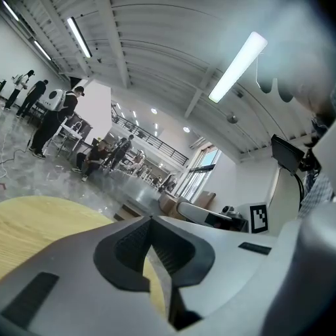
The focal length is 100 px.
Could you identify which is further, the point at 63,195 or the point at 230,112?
the point at 230,112

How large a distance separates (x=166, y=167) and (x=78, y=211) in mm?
4846

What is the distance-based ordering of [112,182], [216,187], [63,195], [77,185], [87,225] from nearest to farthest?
[87,225] < [63,195] < [77,185] < [112,182] < [216,187]

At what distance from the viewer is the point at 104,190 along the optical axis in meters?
2.04

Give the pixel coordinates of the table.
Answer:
[15,237]

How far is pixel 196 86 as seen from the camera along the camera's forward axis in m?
1.39

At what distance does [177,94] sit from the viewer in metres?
1.98

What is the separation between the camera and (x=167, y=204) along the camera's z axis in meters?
2.83

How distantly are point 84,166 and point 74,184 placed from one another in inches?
25.40

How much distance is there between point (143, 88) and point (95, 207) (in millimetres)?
3057

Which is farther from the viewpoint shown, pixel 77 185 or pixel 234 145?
pixel 234 145

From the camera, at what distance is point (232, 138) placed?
89.67 inches

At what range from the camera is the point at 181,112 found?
7.692 ft

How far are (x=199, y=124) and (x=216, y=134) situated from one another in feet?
1.67

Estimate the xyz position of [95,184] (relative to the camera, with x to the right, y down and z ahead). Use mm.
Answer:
(-1759, 400, 1993)

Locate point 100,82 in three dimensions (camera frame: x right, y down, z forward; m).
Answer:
(-2.002, -2.772, 2.096)

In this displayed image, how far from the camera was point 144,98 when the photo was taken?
7.355 feet

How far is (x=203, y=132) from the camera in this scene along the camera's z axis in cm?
242.5
